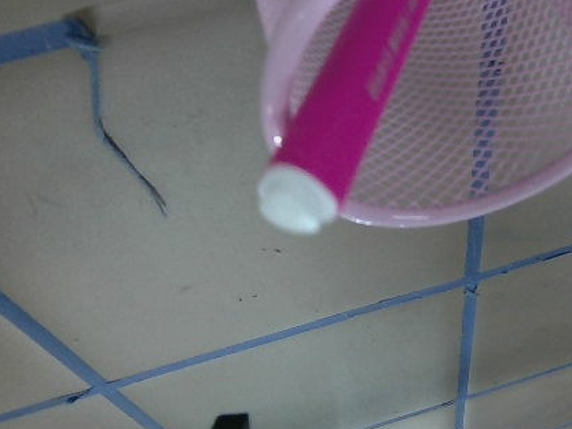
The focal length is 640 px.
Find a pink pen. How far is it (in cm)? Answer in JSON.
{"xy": [307, 180], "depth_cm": 11.3}
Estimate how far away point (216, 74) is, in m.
0.231
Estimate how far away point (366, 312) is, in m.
0.411
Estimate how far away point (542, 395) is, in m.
0.668
